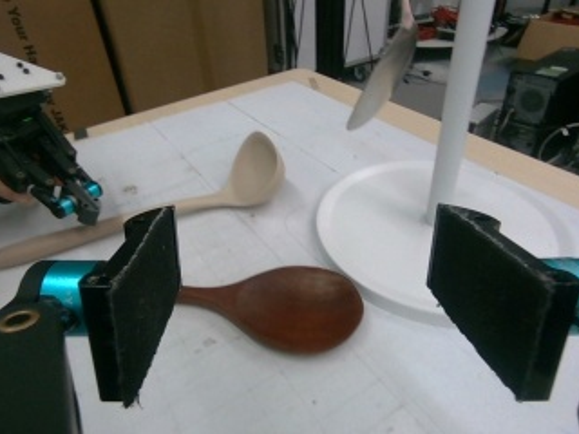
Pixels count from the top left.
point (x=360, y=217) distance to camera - 36 cm.
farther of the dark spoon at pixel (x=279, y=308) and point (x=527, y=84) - Point (x=527, y=84).
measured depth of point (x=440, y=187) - 32 cm.
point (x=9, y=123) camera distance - 31 cm.
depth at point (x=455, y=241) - 10 cm.
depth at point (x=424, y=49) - 282 cm.
